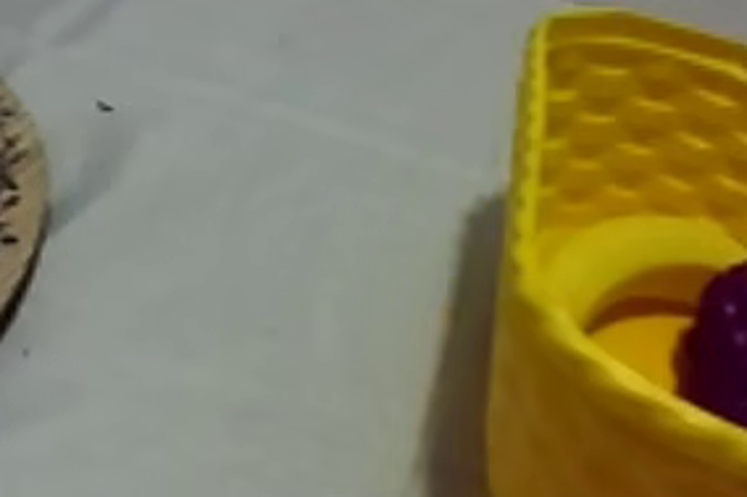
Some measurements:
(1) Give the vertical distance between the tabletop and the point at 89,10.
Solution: around 0 mm
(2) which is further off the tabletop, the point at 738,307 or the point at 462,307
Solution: the point at 738,307
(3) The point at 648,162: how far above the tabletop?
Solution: around 48 mm
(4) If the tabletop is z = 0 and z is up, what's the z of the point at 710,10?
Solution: around 27 mm
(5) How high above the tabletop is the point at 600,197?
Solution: around 33 mm
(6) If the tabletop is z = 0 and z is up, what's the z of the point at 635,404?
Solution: around 101 mm
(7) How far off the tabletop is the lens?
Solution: around 271 mm
